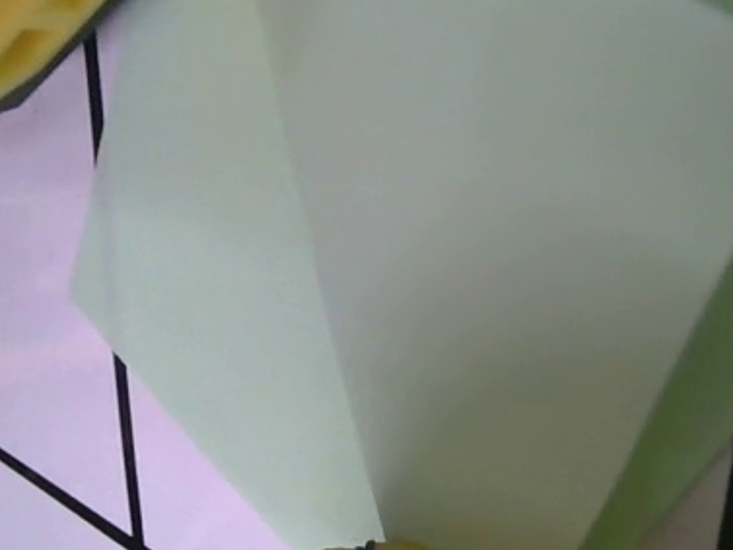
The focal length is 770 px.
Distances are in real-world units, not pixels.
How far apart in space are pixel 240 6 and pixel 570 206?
0.160ft

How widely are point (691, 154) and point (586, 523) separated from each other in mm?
39

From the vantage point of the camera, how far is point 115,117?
0.117 m

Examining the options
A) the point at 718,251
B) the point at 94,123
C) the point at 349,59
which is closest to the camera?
the point at 718,251

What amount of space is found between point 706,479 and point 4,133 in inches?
5.09

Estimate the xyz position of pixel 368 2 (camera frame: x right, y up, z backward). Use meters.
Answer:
(0.000, 0.029, -0.083)

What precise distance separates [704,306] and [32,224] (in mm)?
119

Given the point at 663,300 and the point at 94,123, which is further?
the point at 94,123

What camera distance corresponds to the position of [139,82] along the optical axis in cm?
11.1

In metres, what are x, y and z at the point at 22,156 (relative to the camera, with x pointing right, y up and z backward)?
(-0.063, 0.022, -0.139)

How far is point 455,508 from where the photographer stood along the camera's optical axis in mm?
91

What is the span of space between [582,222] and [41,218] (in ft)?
0.340

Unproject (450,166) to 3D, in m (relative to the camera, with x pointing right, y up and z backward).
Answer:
(0.009, 0.011, -0.081)

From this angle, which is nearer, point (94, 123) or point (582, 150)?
point (582, 150)

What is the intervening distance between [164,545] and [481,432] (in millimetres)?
78

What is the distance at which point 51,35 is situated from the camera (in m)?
0.095

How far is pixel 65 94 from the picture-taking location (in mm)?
125

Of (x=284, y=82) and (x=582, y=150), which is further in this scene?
(x=284, y=82)

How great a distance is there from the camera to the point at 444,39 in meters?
0.079

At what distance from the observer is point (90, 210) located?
0.128 metres

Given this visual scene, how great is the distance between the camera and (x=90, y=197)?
4.99 inches

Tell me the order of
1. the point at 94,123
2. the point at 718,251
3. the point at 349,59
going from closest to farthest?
the point at 718,251 → the point at 349,59 → the point at 94,123

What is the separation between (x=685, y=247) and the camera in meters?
0.068
